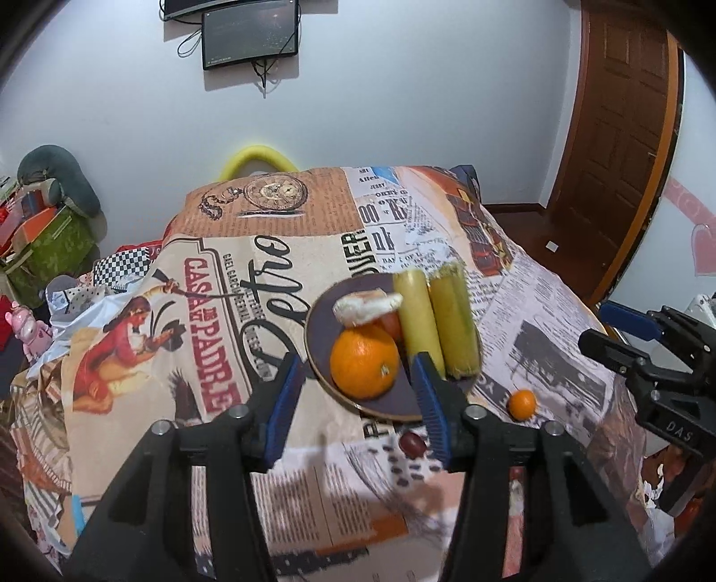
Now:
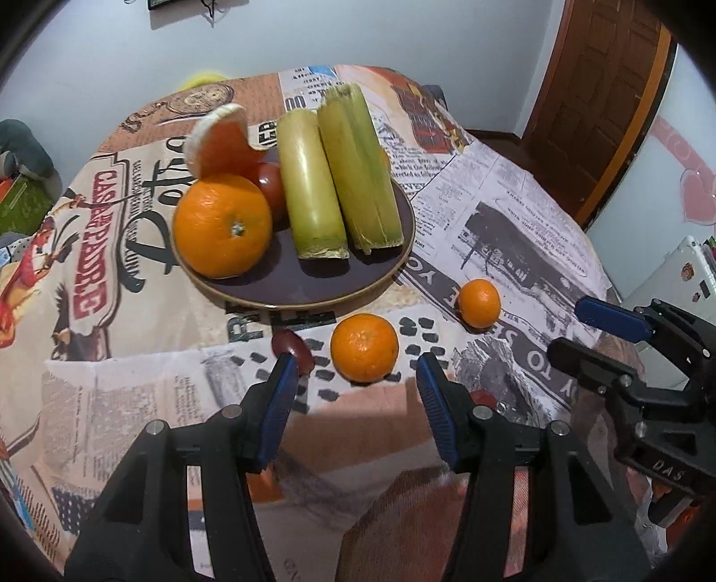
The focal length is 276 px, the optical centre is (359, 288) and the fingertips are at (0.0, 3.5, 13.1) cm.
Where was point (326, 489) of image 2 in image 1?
[435, 524]
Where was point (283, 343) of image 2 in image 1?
[408, 440]
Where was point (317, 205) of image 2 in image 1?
[430, 350]
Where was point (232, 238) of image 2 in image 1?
[382, 377]
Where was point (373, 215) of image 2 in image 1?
[463, 354]
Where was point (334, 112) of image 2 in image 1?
[446, 286]
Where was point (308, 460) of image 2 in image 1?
[424, 508]
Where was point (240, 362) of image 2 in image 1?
[375, 452]
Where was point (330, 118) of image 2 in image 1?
[442, 291]
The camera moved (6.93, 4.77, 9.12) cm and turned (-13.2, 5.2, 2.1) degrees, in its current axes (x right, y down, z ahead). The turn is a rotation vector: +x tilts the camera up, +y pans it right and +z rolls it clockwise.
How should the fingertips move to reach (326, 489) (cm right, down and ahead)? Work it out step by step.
Same point in image 1: (435, 524)
Lens distortion: too large to triangulate
Depth by eye ≈ 11.3 cm
Right of the camera ≈ -1.7 cm
Down from the camera ≈ 10.3 cm
Offset = (right, down, depth) − fingertips = (-1.7, 10.3, 11.3) − (0.0, 3.5, 13.1) = (-1.7, 6.8, -1.8) cm
If I closed now, would that point be between the fingertips? no
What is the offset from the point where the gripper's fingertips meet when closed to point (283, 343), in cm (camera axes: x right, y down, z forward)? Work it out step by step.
Same point in image 1: (408, 440)
Lens distortion: too large to triangulate
Depth by eye ≈ 14.7 cm
Right of the camera ≈ -4.2 cm
Down from the camera ≈ 3.0 cm
Offset = (right, down, depth) − fingertips = (-4.2, 3.0, 14.7) − (0.0, 3.5, 13.1) = (-4.2, -0.5, 1.6) cm
If I closed now, would that point be between the fingertips? no
